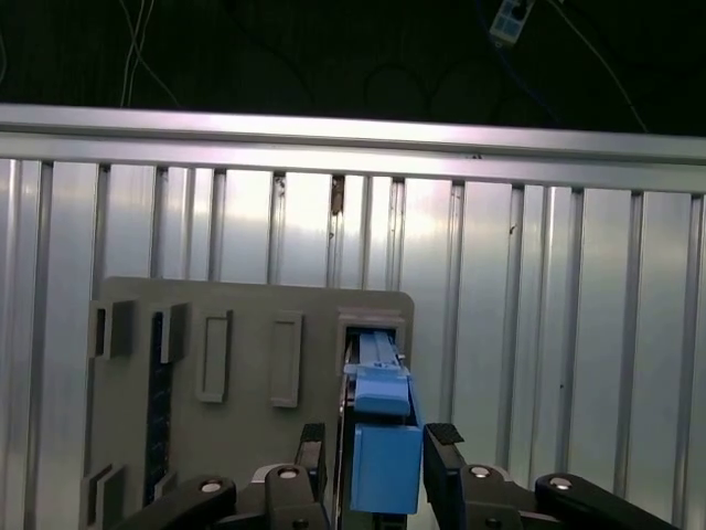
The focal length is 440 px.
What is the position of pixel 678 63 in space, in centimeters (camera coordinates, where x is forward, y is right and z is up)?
(109.7, 83.2, 52.3)

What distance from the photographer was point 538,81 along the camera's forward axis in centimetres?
109.7

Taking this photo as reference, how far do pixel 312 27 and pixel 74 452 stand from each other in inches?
43.37

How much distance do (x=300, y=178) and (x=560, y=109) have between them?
1.043 meters

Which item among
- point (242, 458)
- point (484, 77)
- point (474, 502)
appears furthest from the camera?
point (484, 77)

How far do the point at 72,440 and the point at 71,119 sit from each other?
0.218 metres

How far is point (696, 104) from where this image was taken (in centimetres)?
109.8

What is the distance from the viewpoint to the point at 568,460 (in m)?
0.292

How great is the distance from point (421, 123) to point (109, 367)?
264 mm

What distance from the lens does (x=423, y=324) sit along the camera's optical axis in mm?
293

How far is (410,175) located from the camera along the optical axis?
0.293m

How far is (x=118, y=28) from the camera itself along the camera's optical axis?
1.129 metres

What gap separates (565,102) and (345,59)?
0.566 metres

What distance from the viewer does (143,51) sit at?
1126mm

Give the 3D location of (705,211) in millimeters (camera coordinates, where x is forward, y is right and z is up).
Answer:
(289, 237, 39)

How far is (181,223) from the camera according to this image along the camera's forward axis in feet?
0.970

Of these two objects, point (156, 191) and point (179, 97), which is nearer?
point (156, 191)

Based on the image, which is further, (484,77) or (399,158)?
(484,77)

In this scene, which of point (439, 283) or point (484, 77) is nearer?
point (439, 283)

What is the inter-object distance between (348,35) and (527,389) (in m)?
1.060

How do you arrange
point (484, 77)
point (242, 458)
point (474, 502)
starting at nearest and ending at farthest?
point (474, 502)
point (242, 458)
point (484, 77)

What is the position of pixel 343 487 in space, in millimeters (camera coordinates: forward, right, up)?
(140, -2, -70)

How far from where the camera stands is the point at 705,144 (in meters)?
0.285
